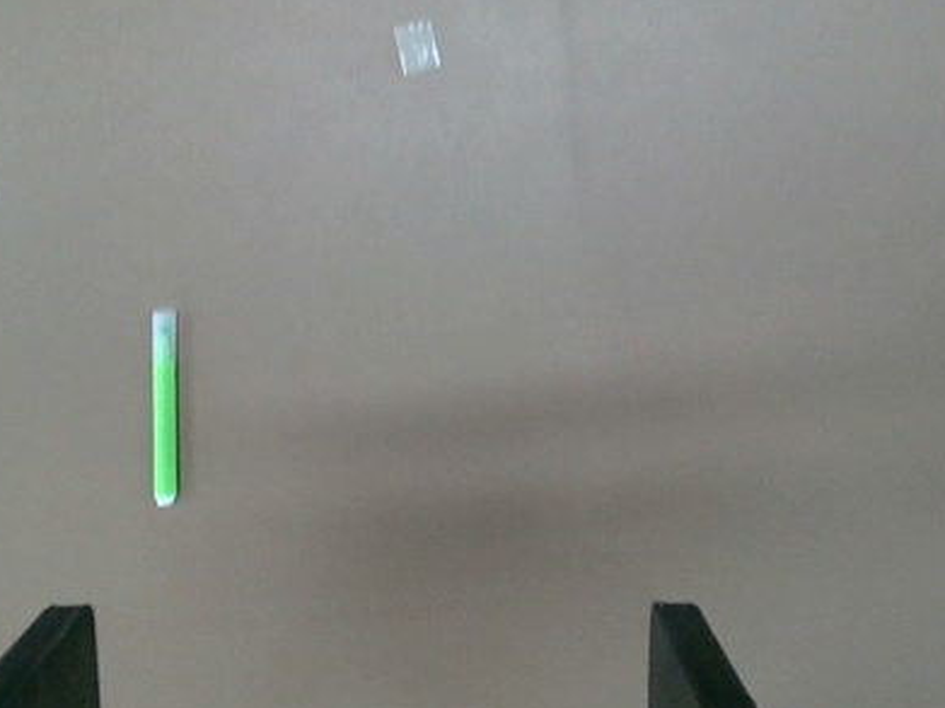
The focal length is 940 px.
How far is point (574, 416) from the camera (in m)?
0.610
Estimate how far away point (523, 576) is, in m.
0.622
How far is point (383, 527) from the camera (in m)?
0.630
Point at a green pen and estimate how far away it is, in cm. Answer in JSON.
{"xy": [167, 407], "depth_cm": 63.6}
